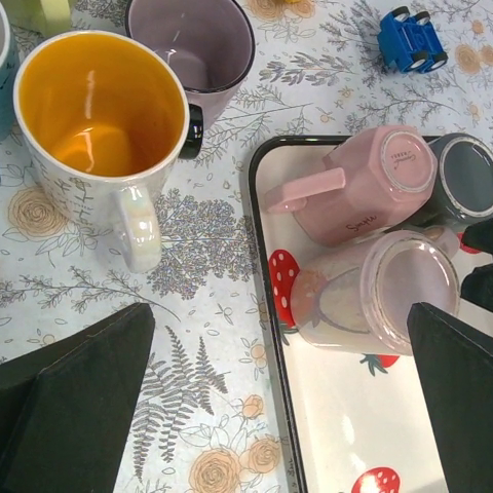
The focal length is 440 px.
When listing objects in order starting from the image's right edge, does the pink mug come after or before the gripper? Return JSON.
=> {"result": "before"}
To get rid of the pink mug with a single half-width crop, which side should I cut away, left or right? Return JSON.
=> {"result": "right"}
